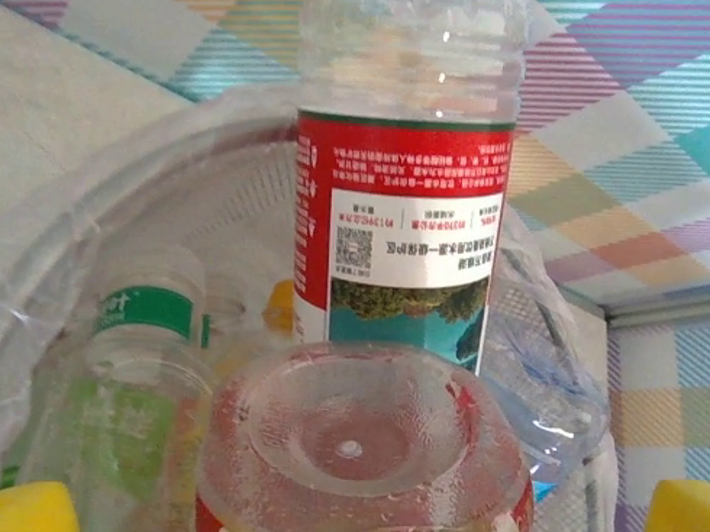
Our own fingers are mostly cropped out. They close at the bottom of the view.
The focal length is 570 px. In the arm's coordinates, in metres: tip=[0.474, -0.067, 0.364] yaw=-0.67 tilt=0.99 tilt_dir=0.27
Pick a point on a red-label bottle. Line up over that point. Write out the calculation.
Red-label bottle: at (361, 519)
Where the gripper would land: (340, 509)
Error right in the image ≈ 0.003 m
Error up in the image ≈ -0.002 m
Image right, in the arm's axes = (cos(yaw), sin(yaw)) = (cos(-0.67), sin(-0.67)) = (0.784, -0.621)
Image up, in the arm's axes = (-sin(yaw), cos(yaw)) = (0.621, 0.784)
Move = error right × image right + error up × image up = 0.003 × (0.784, -0.621) + (-0.002) × (0.621, 0.784) = (0.001, -0.003) m
Target = tip + move = (0.474, -0.067) + (0.001, -0.003) = (0.475, -0.070) m
Length of the move = √(0.001² + (-0.003)²) = 0.003 m
Lined up to begin with (within 0.02 m)? 0.003 < 0.02, so yes
